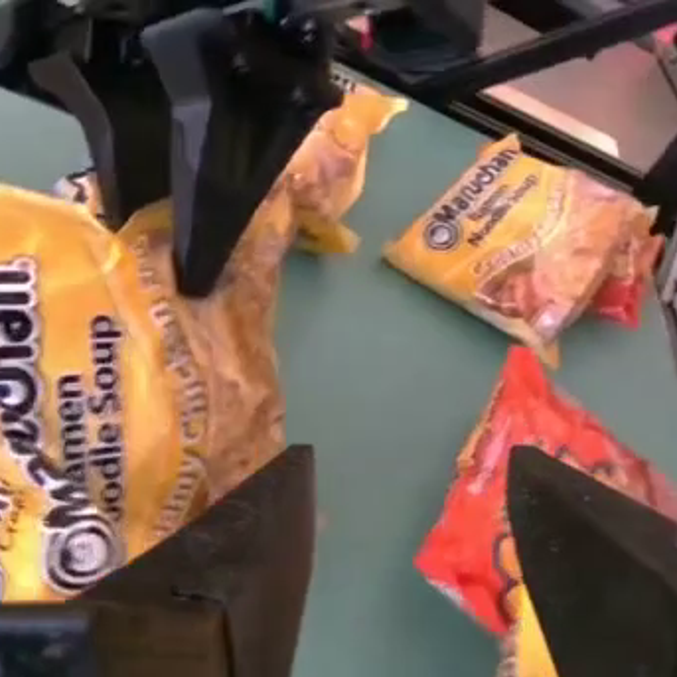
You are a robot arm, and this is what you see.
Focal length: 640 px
The Euclidean distance from the gripper fingertips to the packet at pixel (123, 401) is 9.7 cm.
